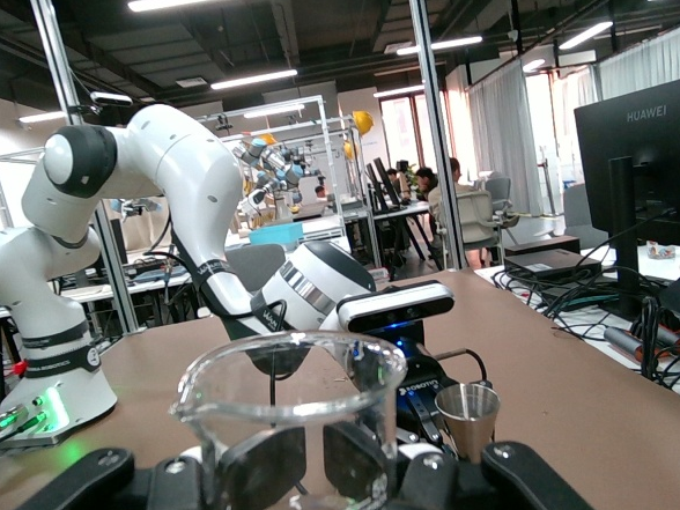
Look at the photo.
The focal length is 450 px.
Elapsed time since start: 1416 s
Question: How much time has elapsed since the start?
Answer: 1416 seconds have elapsed since the start.

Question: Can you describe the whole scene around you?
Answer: A clear glass beaker is right in front of my gripper, with a small metal cup beside it on a brown table. Across the table is a white robot arm with a gripper, and to the right are a Huawei monitor and a tangle of cables. Behind them is an office or lab with more robot arms, desks and a few people sitting near the windows.

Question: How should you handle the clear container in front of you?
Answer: Grip it gently and steadily, because it looks like glass and could break.

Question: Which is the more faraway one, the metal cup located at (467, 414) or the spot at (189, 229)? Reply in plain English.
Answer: Between the spot at (189, 229) and the metal cup located at (467, 414), the one that lies farther from the camera is the spot at (189, 229).

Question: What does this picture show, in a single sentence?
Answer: It shows a glass beaker and a metal cup in front of a white robot arm at a brown table in a busy lab or office.

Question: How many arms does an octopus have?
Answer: An octopus has eight arms.

